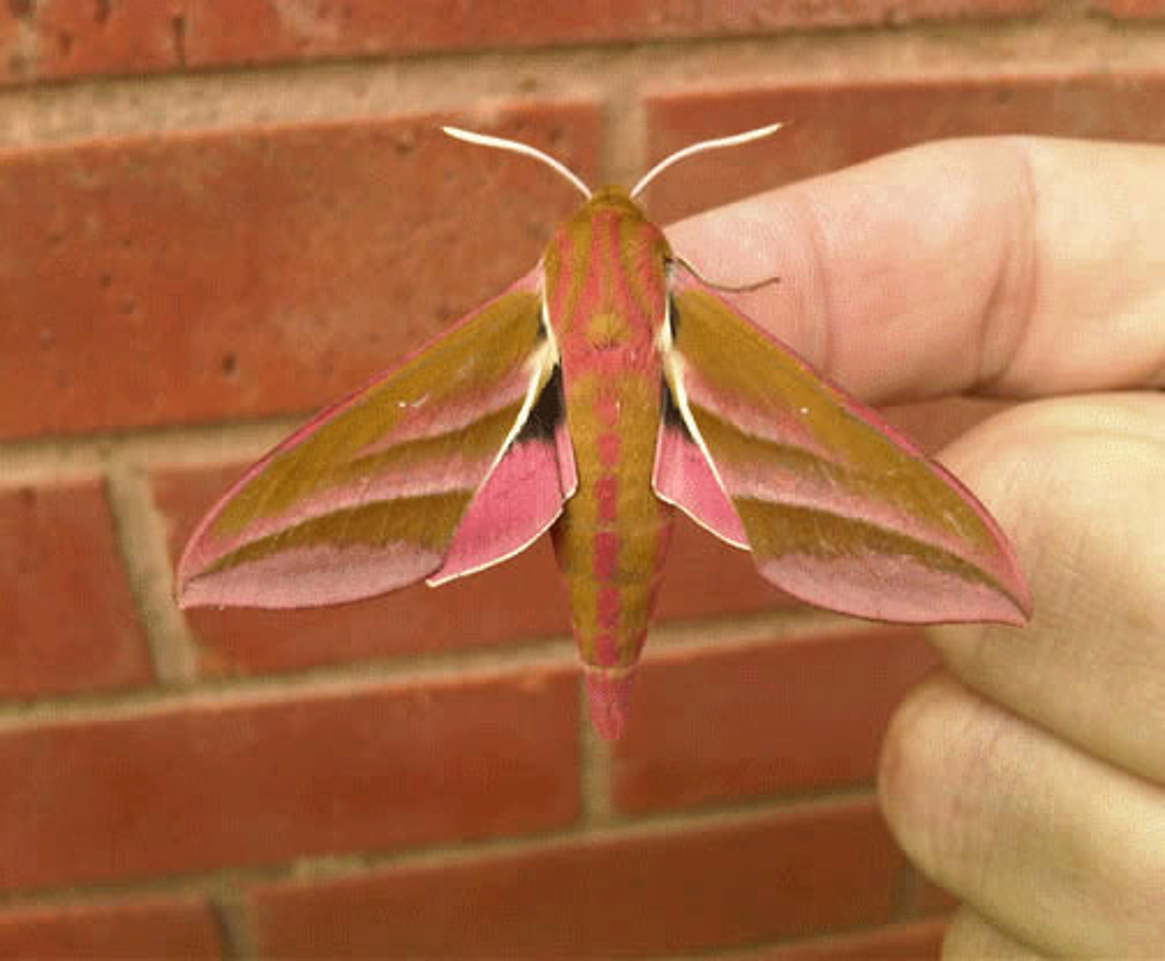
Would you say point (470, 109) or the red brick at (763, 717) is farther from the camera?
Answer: The red brick at (763, 717).
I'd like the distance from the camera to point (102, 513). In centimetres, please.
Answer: 50.5 cm.
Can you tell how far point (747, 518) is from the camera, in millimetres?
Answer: 383 mm.
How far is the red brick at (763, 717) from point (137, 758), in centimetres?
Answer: 20.5 cm.
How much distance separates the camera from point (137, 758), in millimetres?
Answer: 560 mm.
